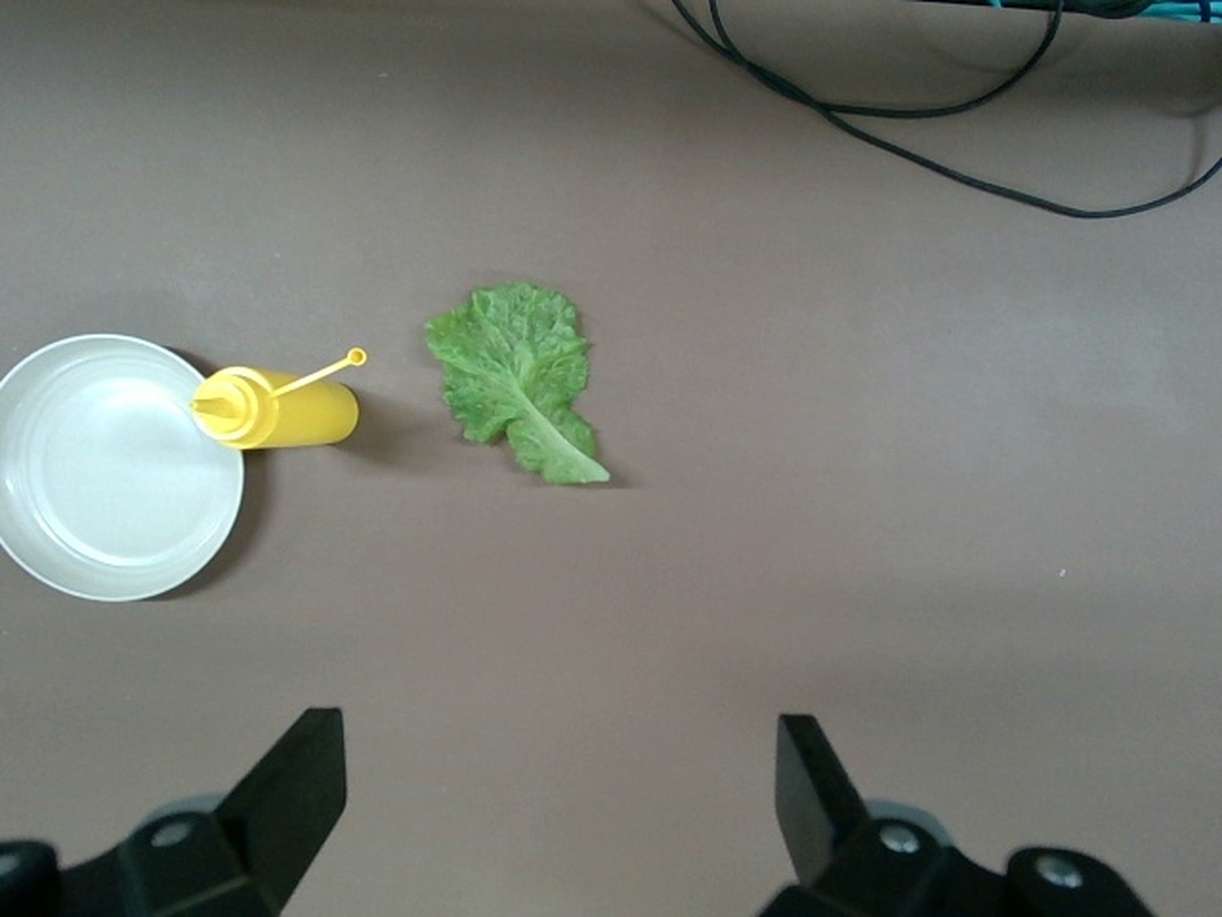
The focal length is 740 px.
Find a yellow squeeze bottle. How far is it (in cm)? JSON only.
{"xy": [252, 409], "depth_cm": 41.4}
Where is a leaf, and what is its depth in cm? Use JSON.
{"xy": [510, 348], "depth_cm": 54.5}
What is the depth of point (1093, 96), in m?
0.548
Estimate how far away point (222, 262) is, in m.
0.556
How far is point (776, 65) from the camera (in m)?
0.547
